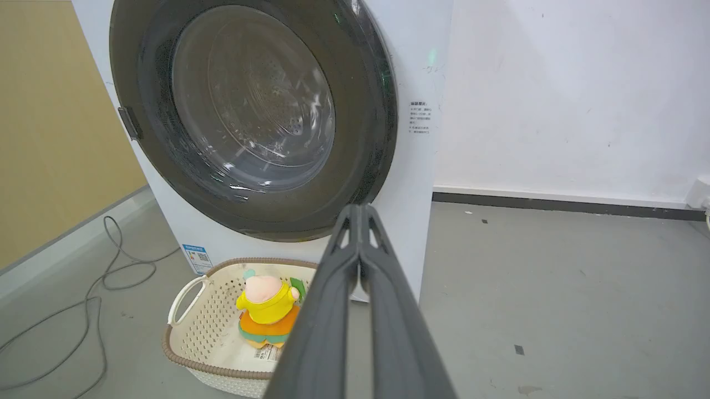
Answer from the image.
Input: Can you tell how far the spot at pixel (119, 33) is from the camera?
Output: Close to 40.0cm.
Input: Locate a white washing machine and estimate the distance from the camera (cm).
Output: (419, 165), 43.6cm
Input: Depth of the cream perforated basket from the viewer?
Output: 52.4cm from the camera.
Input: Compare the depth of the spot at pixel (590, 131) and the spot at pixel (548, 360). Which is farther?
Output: The spot at pixel (590, 131) is more distant.
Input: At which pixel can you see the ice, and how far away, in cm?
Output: I'd need a view that shows the ice, and this one doesn't.
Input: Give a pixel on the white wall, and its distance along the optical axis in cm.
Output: (554, 94), 77.6cm
